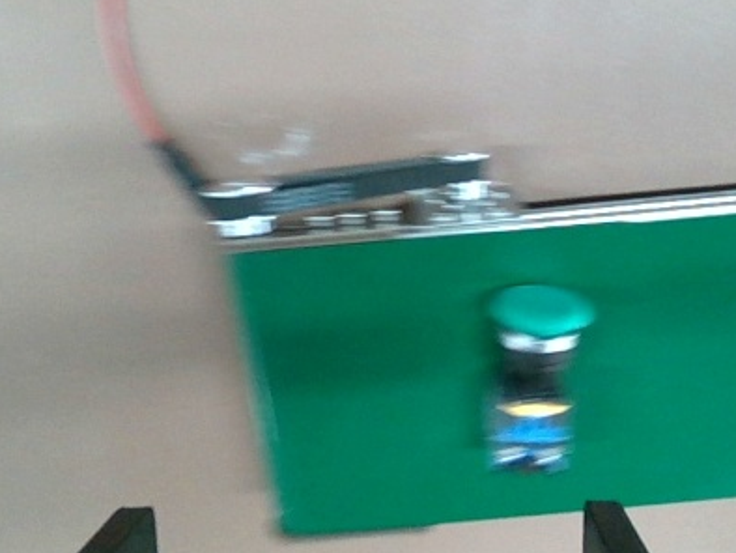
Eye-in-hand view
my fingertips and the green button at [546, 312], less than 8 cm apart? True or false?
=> False.
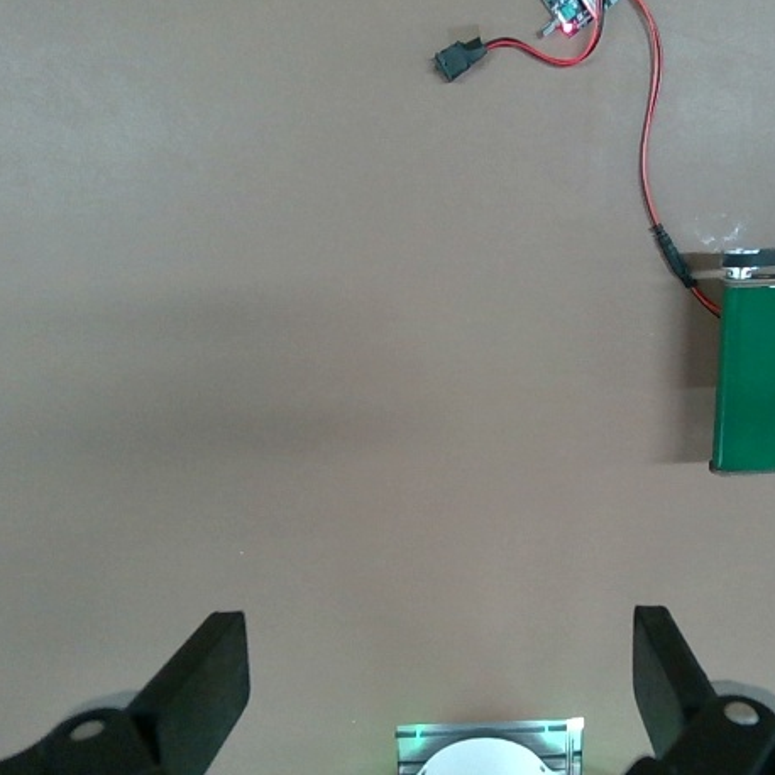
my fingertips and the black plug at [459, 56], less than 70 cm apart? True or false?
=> True.
